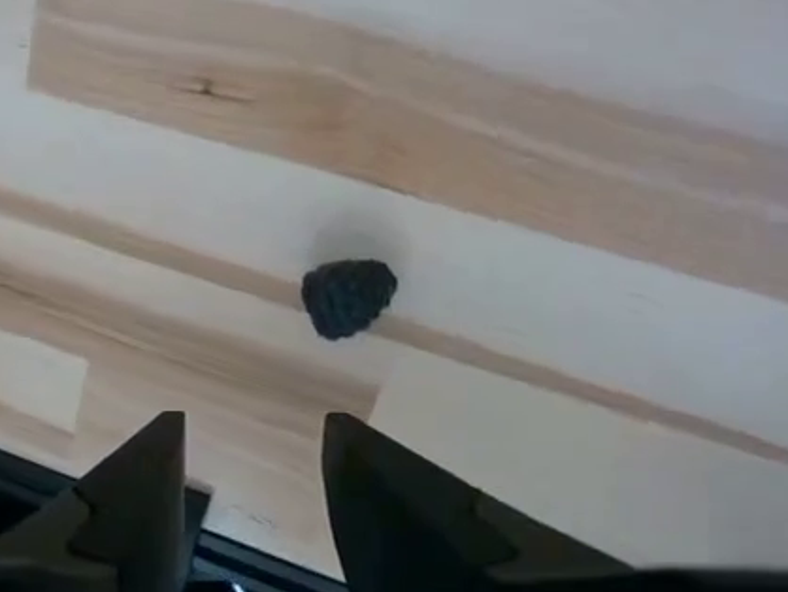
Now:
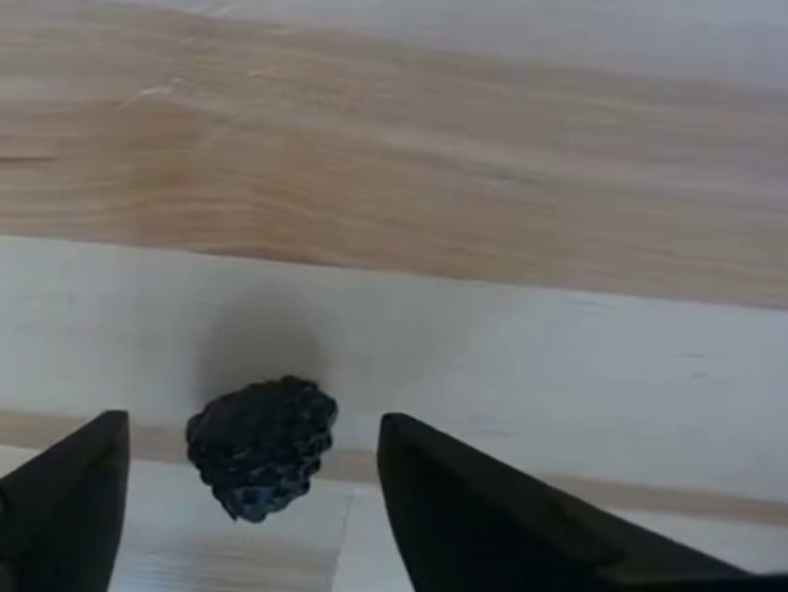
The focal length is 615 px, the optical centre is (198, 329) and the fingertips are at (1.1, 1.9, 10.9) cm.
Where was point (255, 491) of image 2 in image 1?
[337, 320]
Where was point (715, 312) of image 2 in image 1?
[659, 270]
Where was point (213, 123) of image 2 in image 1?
[358, 95]
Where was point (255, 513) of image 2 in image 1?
[333, 333]
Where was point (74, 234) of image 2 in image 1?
[260, 149]
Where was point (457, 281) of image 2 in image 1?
[486, 219]
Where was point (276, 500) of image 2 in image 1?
[348, 328]
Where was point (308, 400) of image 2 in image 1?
[379, 271]
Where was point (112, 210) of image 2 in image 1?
[286, 138]
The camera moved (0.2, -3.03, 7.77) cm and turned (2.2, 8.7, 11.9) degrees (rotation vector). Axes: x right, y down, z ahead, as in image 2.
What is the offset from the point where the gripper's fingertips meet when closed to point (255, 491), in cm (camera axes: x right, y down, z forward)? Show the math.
In image 1: (337, 320)
Lens distortion: small
Corrected for the turn = (337, 320) rotated by (-2.2, -8.7, -11.9) degrees = (240, 325)
Parallax in y = 325 − 491 = -166 px
Pixels from centre = 325 − 329 = -4 px
Depth = (focal length × move down − pixels from centre × move ahead) / parallax = (615 × (-3.03) − (-4) × 7.77) / (-166) = (-1863.45 − (-31.08)) / (-166) = -1832.37 / (-166) = 11.0 cm
Right of the camera = (x − centre x) × depth / focal length = (255 − 198) × 11.0 / 615 = 1.0 cm
Down from the camera = (y − centre y) × depth / focal length = (491 − 329) × 11.0 / 615 = 2.9 cm
Offset = (right, down, depth) − fingertips = (1.0, 2.9, 11.0) − (1.1, 1.9, 10.9) = (-0.1, 1.0, 0.1) cm
Between the fingers? maybe
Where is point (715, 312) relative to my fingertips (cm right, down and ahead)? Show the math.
In image 1: (659, 270)
Lens distortion: small
Corrected for the turn = (659, 270) rotated by (-2.2, -8.7, -11.9) degrees = (509, 222)
Parallax in x = 509 − 715 = -206 px
Pixels from centre = 509 − 198 = 311 px
Depth = (focal length × move right − pixels from centre × move ahead) / parallax = (615 × 0.2 − 311 × 7.77) / (-206) = (123 − 2416.47) / (-206) = -2293.47 / (-206) = 11.1 cm
Right of the camera = (x − centre x) × depth / focal length = (715 − 198) × 11.1 / 615 = 9.3 cm
Down from the camera = (y − centre y) × depth / focal length = (312 − 329) × 11.1 / 615 = -0.3 cm
Offset = (right, down, depth) − fingertips = (9.3, -0.3, 11.1) − (1.1, 1.9, 10.9) = (8.2, -2.2, 0.2) cm
Between the fingers? no
